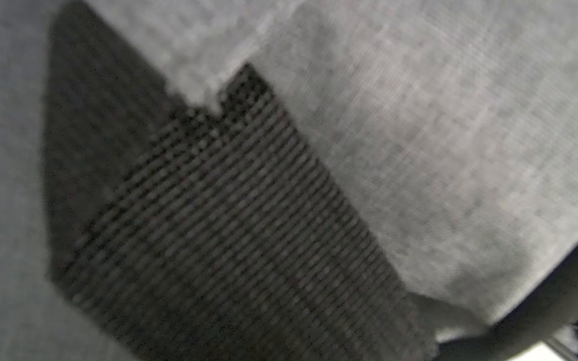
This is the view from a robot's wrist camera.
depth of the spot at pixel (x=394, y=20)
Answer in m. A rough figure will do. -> About 0.06 meters
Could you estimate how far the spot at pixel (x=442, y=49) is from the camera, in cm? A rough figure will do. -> About 7 centimeters
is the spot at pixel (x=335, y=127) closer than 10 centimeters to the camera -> Yep
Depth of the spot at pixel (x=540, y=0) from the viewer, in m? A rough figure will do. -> About 0.07 meters
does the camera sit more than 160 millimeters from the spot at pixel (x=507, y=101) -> Nope
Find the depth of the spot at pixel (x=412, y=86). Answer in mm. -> About 67 millimeters
